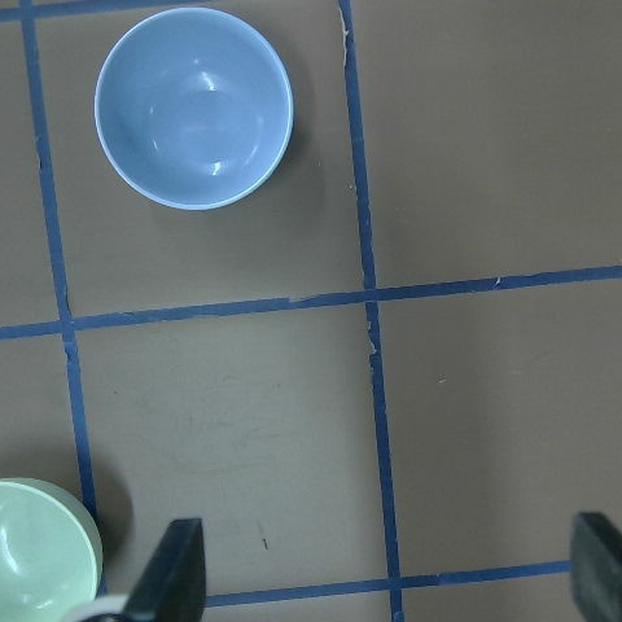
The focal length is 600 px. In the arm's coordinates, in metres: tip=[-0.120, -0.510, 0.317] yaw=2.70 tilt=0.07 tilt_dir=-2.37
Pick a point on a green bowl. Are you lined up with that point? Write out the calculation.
Green bowl: at (9, 547)
Going straight down, the gripper lands at: (346, 365)
Gap right in the image: about -0.273 m
Gap up in the image: about -0.141 m
Image right, in the arm's axes = (cos(yaw), sin(yaw)) = (cos(2.70), sin(2.70)) = (-0.904, 0.427)
Image up, in the arm's axes = (-sin(yaw), cos(yaw)) = (-0.427, -0.904)
Move = gap right * image right + gap up * image up = -0.273 * (-0.904, 0.427) + (-0.141) * (-0.427, -0.904) = (0.307, 0.011) m
Target = tip + move = (-0.120, -0.510) + (0.307, 0.011) = (0.187, -0.499) m
Distance to move = sqrt(0.307^2 + 0.011^2) = 0.307 m
Lined up (within 0.02 m)? 0.307 >= 0.02, so no
